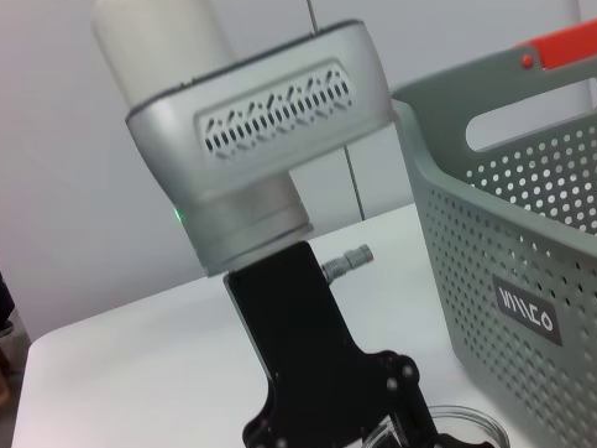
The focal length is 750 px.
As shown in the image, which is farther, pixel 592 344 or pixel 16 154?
pixel 16 154

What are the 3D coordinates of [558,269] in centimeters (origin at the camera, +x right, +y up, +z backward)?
(11.2, -1.9, -31.8)

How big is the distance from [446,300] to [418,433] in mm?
131

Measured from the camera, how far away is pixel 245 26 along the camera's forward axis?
2.620ft

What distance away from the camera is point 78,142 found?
2.668 feet

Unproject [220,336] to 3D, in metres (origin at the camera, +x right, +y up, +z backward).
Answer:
(-0.071, -0.103, -0.694)

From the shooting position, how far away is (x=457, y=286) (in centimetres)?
45.7

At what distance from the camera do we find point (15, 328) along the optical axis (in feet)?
9.20

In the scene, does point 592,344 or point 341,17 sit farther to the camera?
point 341,17

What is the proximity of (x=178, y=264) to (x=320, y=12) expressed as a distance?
325 mm

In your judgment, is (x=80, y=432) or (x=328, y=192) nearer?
(x=80, y=432)

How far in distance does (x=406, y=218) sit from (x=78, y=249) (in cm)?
36.8

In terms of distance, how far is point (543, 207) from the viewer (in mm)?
557

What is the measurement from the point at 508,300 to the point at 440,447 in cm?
8.3

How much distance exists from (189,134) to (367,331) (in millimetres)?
344

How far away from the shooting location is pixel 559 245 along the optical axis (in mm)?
302

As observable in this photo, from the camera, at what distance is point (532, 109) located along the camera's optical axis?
2.925 feet

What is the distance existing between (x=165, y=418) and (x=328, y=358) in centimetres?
26.4

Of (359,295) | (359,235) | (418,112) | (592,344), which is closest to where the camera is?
(592,344)

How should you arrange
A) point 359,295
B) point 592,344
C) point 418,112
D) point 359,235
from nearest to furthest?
point 592,344 < point 418,112 < point 359,295 < point 359,235

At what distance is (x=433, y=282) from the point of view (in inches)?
26.42

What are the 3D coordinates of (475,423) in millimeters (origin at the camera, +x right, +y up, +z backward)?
(98, -111, -415)

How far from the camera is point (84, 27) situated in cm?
77.5
